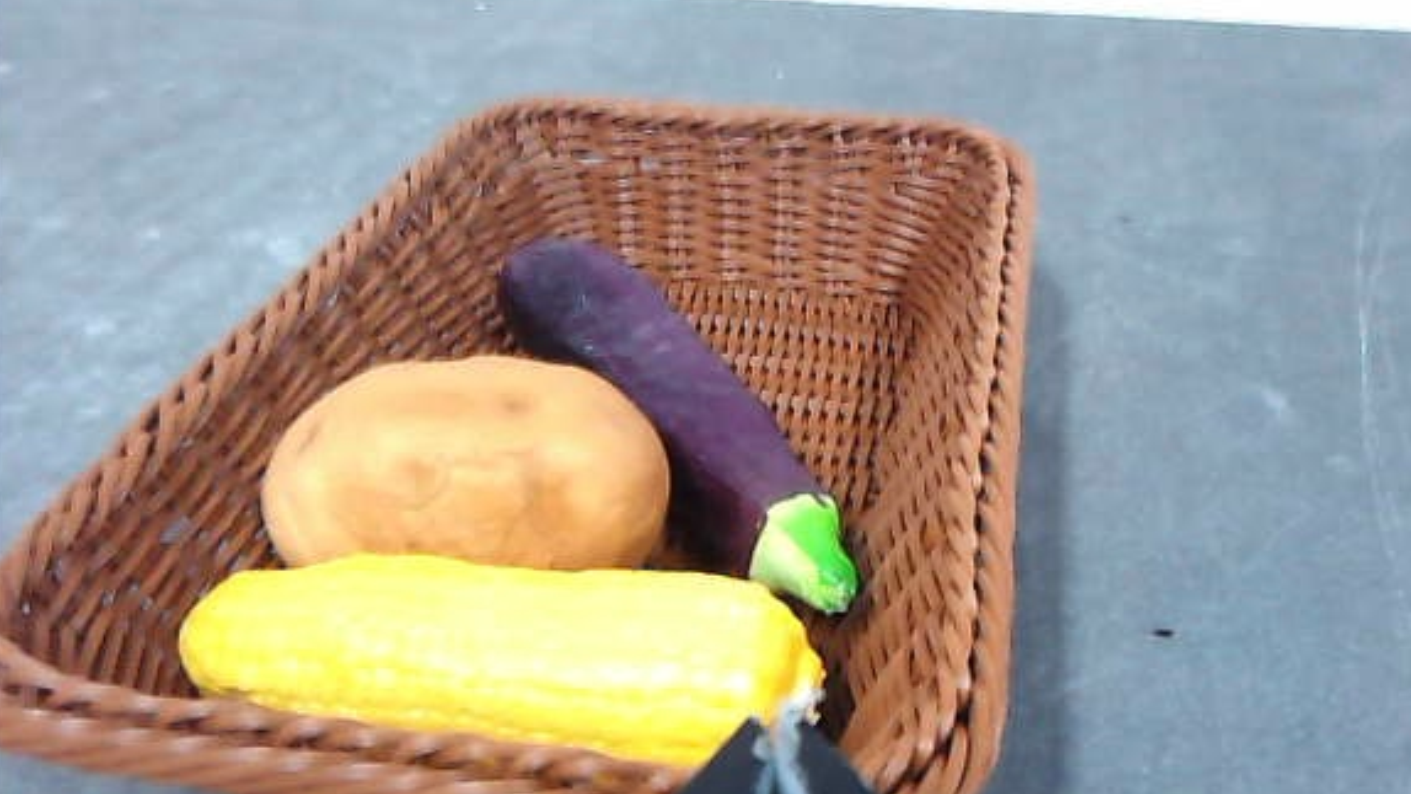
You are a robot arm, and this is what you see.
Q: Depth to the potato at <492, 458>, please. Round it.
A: About 24 cm
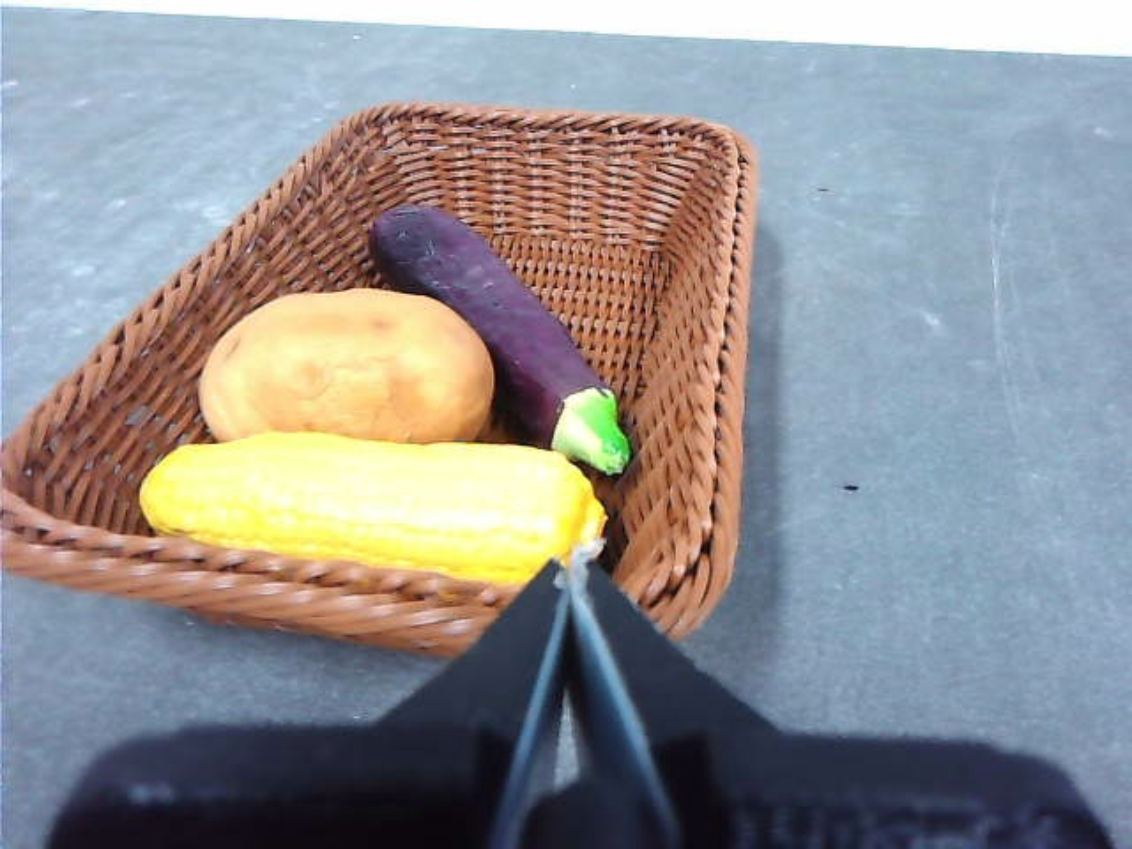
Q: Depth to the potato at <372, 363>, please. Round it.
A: About 23 cm
